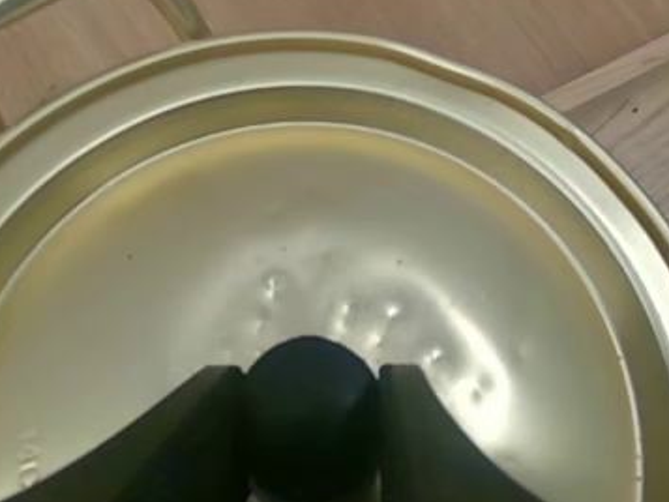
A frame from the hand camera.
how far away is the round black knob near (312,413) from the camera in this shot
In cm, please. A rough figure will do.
Its depth is about 11 cm.
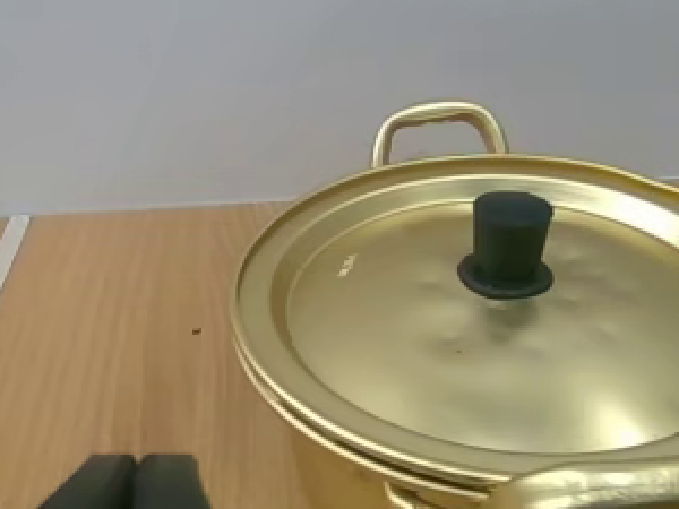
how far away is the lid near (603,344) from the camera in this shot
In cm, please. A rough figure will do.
Its depth is about 25 cm.
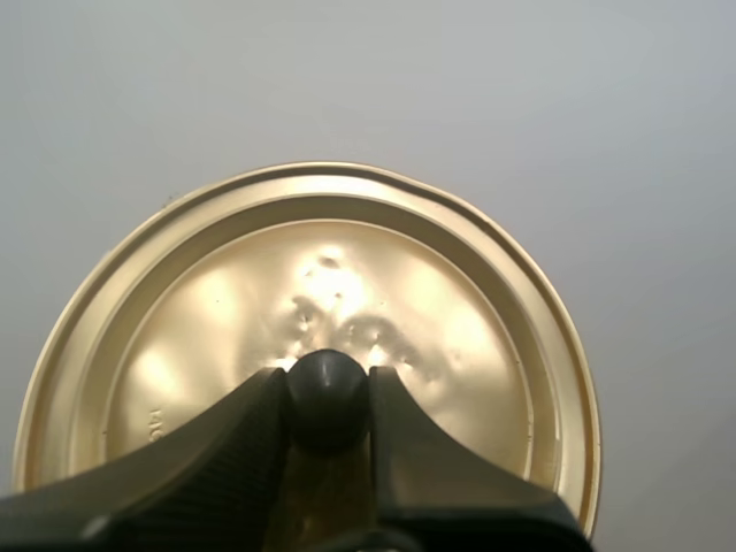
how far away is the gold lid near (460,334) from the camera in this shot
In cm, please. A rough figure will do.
Its depth is about 15 cm.
